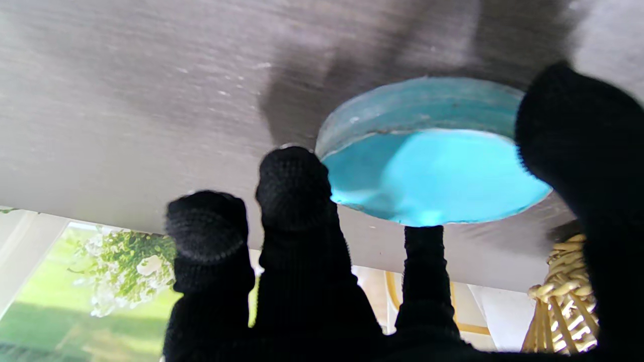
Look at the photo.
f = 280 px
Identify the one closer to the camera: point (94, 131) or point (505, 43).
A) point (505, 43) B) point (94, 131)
A)
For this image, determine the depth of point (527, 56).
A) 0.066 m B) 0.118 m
A)
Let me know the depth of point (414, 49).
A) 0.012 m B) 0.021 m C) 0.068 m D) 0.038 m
C)
